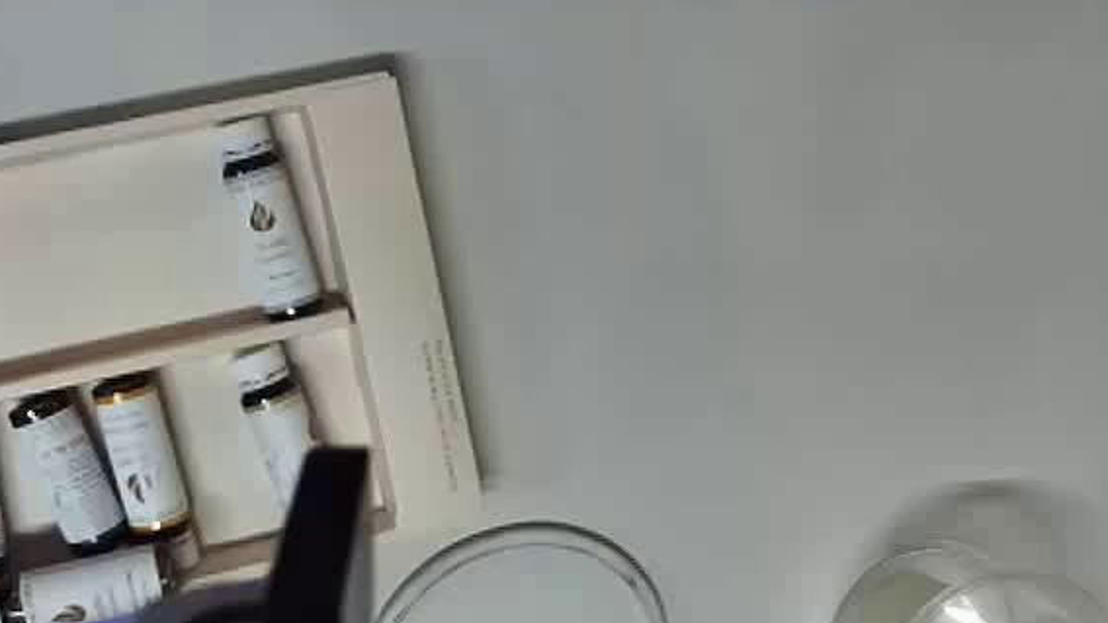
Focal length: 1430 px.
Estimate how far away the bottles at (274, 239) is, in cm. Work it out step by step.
Real size: about 7.8 cm
Edges: (241, 120), (296, 316)
Size in pixels = sqrt((296 - 241)^2 + (316 - 120)^2) = 204 px
Distance from the camera = focal length * real size / size in pixels = 1430 * 7.8 / 204 = 54.7 cm
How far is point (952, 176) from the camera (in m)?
0.643
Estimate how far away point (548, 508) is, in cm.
61.9
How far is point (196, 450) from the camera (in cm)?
57.7
